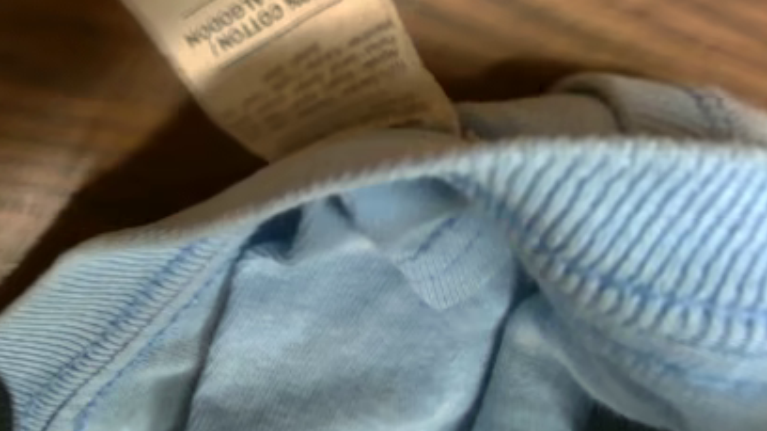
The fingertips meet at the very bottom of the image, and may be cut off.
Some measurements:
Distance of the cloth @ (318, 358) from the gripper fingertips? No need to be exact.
10 mm
